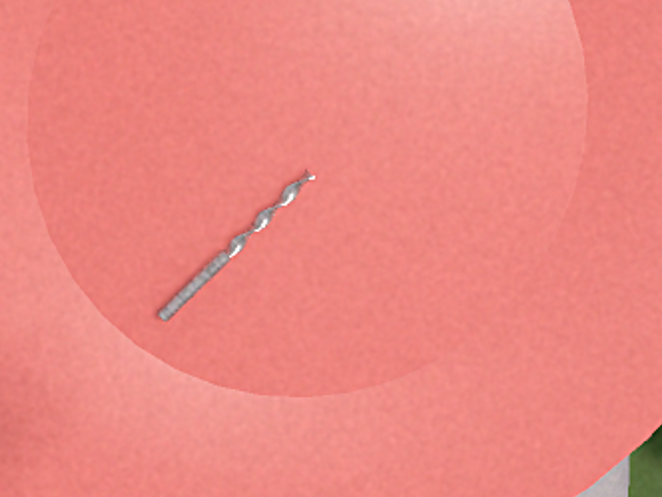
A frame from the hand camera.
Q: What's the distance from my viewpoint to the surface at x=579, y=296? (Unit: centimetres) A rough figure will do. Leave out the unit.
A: 26
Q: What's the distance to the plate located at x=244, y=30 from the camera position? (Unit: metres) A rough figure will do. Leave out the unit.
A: 0.22
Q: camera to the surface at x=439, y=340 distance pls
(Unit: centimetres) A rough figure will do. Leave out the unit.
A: 26
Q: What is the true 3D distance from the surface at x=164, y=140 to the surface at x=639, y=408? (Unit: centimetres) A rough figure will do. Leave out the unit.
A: 16
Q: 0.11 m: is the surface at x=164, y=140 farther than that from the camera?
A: Yes
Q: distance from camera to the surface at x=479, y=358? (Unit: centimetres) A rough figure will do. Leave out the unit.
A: 26
